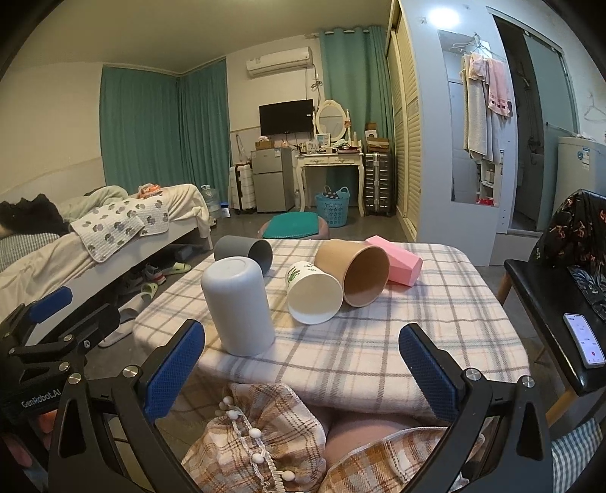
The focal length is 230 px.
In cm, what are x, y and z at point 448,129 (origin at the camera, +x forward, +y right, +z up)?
(104.1, 85.7, 74.2)

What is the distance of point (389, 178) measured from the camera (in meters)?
2.29

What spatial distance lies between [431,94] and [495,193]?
745 millimetres

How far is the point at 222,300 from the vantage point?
0.727 feet

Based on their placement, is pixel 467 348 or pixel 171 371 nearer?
pixel 171 371

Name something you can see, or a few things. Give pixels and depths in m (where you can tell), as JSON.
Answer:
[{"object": "pink faceted cup", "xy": [394, 260], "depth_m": 0.344}, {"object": "phone", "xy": [583, 339]}, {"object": "brown paper cup", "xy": [353, 273]}]

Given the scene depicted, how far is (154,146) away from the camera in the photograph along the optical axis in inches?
103.91

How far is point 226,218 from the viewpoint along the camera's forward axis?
2.90 m

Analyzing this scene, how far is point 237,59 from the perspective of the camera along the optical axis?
7.942ft

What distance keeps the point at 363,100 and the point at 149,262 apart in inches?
110.60

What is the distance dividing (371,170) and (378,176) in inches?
4.05

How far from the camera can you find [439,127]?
1053 mm

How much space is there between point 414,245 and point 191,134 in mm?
3863

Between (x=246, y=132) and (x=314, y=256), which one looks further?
(x=246, y=132)

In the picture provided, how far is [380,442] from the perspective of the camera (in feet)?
0.49

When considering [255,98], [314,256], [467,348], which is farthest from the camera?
[255,98]

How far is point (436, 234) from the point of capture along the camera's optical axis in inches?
52.22

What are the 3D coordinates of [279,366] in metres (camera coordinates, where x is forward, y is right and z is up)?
(0.236, -0.026, -0.122)
